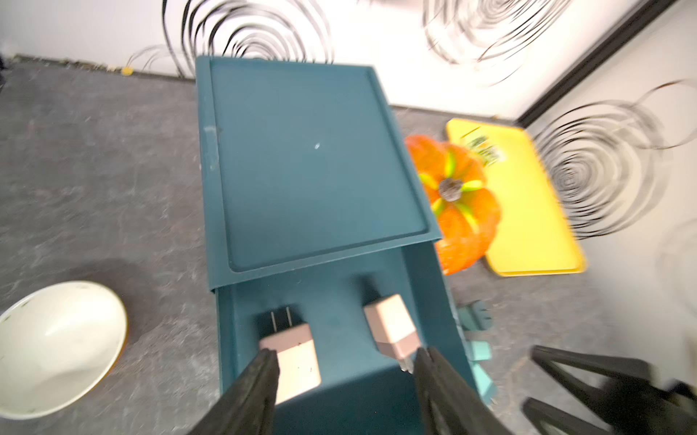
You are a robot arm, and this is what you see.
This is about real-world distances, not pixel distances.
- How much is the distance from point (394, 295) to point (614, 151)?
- ~0.710 m.
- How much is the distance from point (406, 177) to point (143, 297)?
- ~0.370 m.
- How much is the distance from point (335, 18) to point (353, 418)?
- ~0.575 m.
